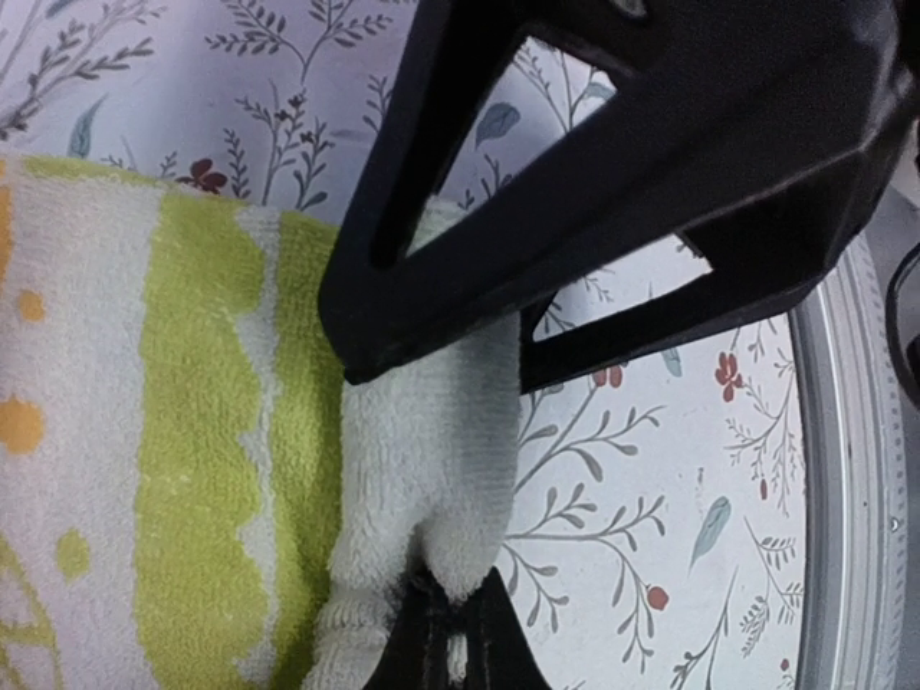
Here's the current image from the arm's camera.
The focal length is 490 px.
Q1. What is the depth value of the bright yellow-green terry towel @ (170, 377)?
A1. About 3.3 inches

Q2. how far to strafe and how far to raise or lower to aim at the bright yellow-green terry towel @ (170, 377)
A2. 2.2 inches left, 1.8 inches up

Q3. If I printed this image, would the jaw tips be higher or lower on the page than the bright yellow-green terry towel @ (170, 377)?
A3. Lower

